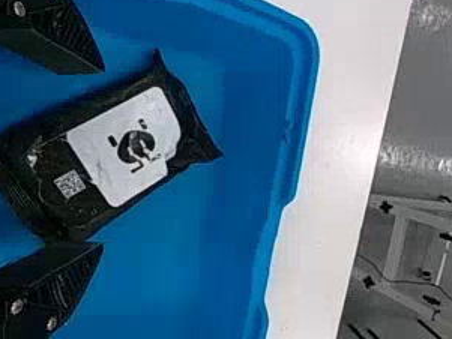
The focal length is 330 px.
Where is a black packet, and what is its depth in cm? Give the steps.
Position in the image: (74, 164)
Edge pixels: (8, 201), (190, 100)
Apparent size = √((190 − 8)² + (201 − 100)²) = 208 px
Actual size ≈ 13.1 cm
Distance = focal length × actual size / apparent size = 330 × 13.1 / 208 = 20.8 cm
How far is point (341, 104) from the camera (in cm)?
33.7
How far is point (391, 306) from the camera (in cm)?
182.8
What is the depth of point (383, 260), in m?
1.721
